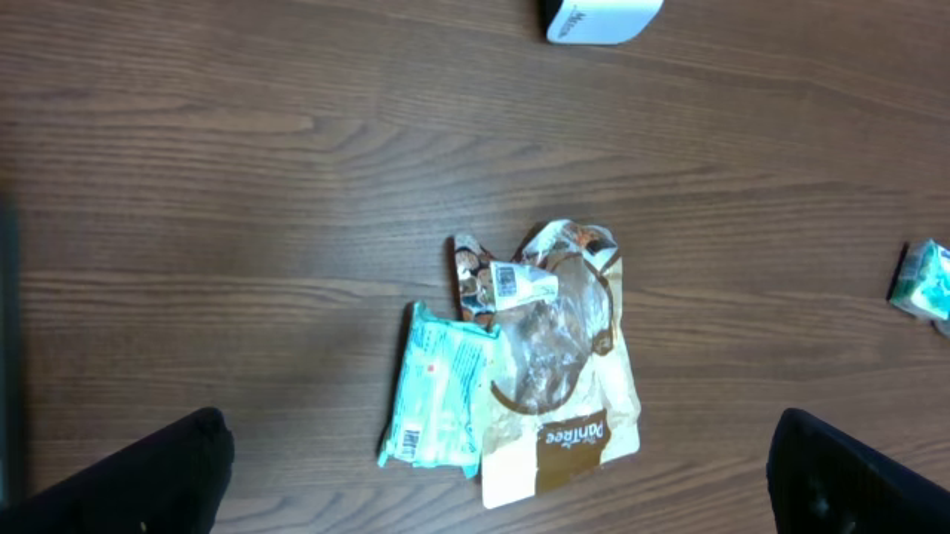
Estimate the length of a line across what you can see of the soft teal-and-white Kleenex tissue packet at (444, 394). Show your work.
True span ~ 11.3 cm
Edge pixels: (428, 466), (461, 322)
Span in pixels = sqrt((461 - 428)**2 + (466 - 322)**2) = 148 px
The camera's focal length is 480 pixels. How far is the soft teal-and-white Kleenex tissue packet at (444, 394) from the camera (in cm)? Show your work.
Distance from the camera = focal length * true span / span in pixels = 480 * 11.3 / 148 = 36.6 cm
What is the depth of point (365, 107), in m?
0.374
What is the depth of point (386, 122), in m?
0.378
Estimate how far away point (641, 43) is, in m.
0.442
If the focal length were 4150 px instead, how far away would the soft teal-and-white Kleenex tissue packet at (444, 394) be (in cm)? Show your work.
Distance from the camera = focal length * true span / span in pixels = 4150 * 11.3 / 148 = 316.9 cm
